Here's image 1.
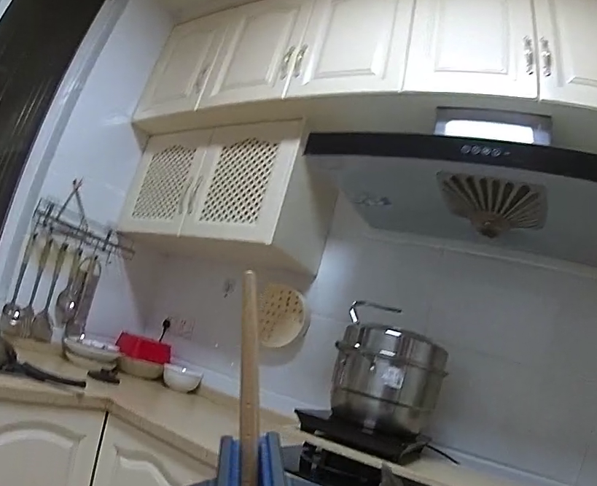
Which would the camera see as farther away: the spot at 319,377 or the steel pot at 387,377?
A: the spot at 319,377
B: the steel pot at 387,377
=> A
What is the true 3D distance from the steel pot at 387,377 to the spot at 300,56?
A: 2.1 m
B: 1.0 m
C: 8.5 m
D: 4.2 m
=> B
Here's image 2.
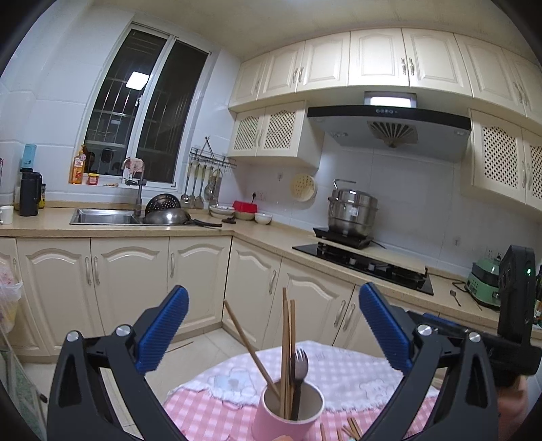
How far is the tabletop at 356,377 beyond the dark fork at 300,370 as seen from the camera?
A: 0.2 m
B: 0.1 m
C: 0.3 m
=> B
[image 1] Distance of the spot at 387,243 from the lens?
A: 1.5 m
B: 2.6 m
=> A
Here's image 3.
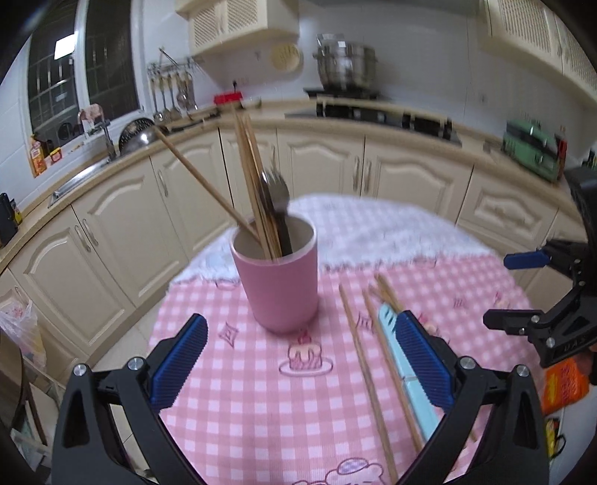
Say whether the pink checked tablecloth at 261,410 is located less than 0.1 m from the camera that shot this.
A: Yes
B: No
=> B
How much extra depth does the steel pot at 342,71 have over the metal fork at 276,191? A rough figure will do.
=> 0.5 m
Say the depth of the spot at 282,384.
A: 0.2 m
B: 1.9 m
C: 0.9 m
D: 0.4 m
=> A
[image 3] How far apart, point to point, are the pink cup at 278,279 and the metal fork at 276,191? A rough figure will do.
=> 0.1 m
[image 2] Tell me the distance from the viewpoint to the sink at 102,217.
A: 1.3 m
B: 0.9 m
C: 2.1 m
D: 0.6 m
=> B
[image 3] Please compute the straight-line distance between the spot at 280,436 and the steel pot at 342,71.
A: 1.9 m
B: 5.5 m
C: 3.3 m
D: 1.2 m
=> D
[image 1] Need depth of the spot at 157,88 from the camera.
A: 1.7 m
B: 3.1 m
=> A
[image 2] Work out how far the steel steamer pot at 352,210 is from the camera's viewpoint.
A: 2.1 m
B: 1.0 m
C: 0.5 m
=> B
